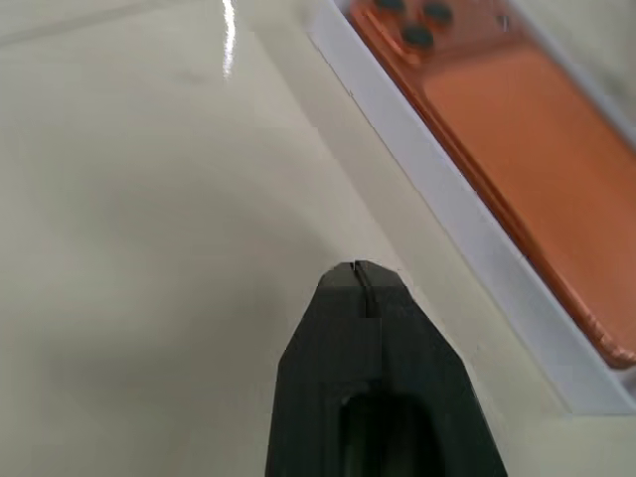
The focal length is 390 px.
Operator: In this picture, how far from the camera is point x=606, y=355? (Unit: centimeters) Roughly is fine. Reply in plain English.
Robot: The camera is 11 cm from point x=606, y=355.
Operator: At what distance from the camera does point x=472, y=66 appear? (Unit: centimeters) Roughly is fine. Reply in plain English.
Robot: 14 cm, roughly.
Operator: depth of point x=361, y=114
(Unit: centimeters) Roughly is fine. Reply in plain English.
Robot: About 15 cm from the camera.
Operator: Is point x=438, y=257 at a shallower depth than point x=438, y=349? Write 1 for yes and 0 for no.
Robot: 0
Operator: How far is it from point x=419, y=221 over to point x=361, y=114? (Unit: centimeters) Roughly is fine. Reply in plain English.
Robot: Roughly 5 cm.
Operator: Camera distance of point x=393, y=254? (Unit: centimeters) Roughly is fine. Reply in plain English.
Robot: Somewhere near 13 cm.
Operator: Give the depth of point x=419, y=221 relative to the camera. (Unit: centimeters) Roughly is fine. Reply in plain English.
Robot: Its depth is about 13 cm.
